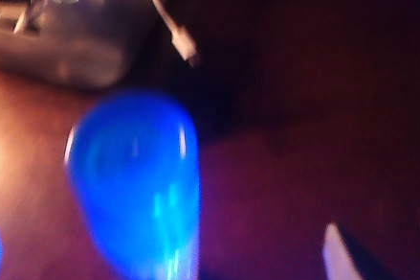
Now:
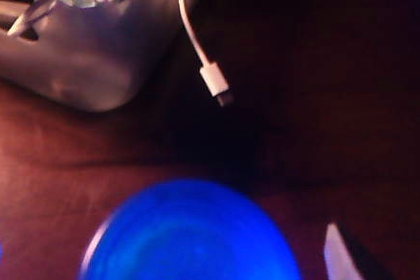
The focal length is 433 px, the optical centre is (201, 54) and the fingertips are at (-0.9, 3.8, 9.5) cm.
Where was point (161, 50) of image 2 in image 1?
[146, 28]
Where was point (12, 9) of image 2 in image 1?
[15, 12]
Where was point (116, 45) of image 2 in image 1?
[103, 30]
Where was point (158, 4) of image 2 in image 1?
out of view
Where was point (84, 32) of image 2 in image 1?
[76, 22]
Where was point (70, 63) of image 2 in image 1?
[69, 50]
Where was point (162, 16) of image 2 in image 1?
[140, 1]
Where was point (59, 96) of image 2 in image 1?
[66, 80]
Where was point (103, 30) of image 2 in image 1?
[92, 18]
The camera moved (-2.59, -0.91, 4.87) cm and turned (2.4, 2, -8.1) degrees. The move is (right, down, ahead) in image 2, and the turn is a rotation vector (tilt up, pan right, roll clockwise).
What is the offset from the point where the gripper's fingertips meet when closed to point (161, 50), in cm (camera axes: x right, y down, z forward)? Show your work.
In image 1: (146, 28)
Lens distortion: small
Corrected for the turn = (146, 28) rotated by (-2.4, -2, 8.1) degrees = (134, 37)
Disparity in x = 134 − 161 = -27 px
Pixels from centre = 134 − 201 = -67 px
Depth = (focal length × move right − pixels from centre × move ahead) / disparity = (433 × (-2.59) − (-67) × 4.87) / (-27) = (-1121.47 − (-326.29)) / (-27) = -795.18 / (-27) = 29.5 cm
Right of the camera = (x − centre x) × depth / focal length = (161 − 201) × 29.5 / 433 = -2.7 cm
Down from the camera = (y − centre y) × depth / focal length = (50 − 54) × 29.5 / 433 = -0.3 cm
Offset = (right, down, depth) − fingertips = (-2.7, -0.3, 29.5) − (-0.9, 3.8, 9.5) = (-1.8, -4.1, 20.0) cm
Would closing now pinch that exact spot? no
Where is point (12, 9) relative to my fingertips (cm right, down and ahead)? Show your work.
In image 1: (15, 12)
Lens distortion: small
Corrected for the turn = (15, 12) rotated by (-2.4, -2, 8.1) degrees = (4, 3)
Disparity in x = 4 − 12 = -8 px, too small to triangulate
Depth by eye ≈ 24.3 cm
Right of the camera = (x − centre x) × depth / focal length = (12 − 201) × 24.3 / 433 = -10.6 cm
Down from the camera = (y − centre y) × depth / focal length = (9 − 54) × 24.3 / 433 = -2.5 cm
Offset = (right, down, depth) − fingertips = (-10.6, -2.5, 24.3) − (-0.9, 3.8, 9.5) = (-9.7, -6.3, 14.8) cm
Would closing now pinch that exact spot? no
